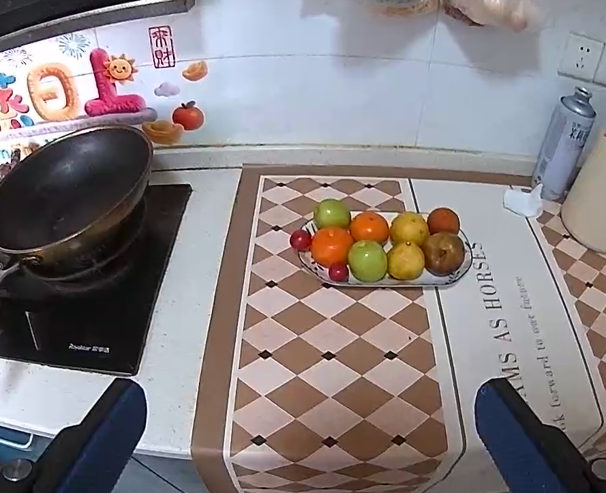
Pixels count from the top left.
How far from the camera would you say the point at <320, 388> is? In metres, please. About 0.499 metres
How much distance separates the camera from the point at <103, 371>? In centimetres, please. About 50.5 centimetres
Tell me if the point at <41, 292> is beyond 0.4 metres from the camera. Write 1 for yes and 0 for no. 1
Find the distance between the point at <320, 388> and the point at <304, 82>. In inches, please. About 20.0 inches
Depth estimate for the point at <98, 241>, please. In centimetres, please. About 53.3 centimetres
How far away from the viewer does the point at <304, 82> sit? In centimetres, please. About 70.1 centimetres
